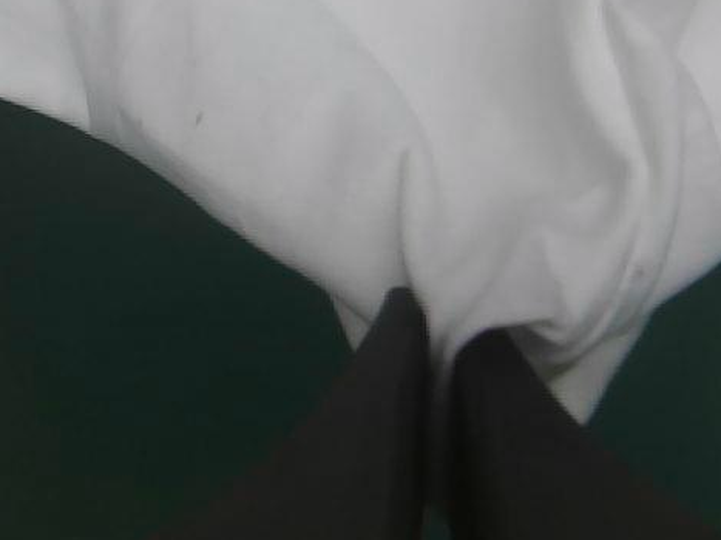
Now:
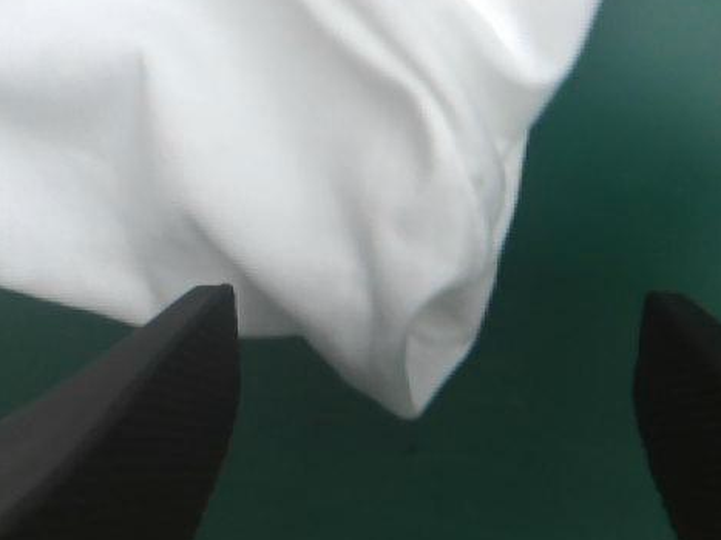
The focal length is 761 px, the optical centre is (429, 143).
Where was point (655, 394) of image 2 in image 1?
on the gripper
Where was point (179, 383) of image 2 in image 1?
on the gripper
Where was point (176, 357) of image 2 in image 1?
on the gripper
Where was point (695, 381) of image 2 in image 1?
on the gripper
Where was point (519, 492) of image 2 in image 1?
out of view
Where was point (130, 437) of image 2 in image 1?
on the gripper
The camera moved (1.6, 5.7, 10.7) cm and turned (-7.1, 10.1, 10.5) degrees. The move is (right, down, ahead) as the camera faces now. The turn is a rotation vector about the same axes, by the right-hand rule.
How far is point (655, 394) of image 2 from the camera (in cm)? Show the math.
In image 1: it moves with the camera, so can't triangulate
Depth ≈ 11.3 cm
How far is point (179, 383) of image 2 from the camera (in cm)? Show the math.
In image 1: it moves with the camera, so can't triangulate
Depth ≈ 9.7 cm
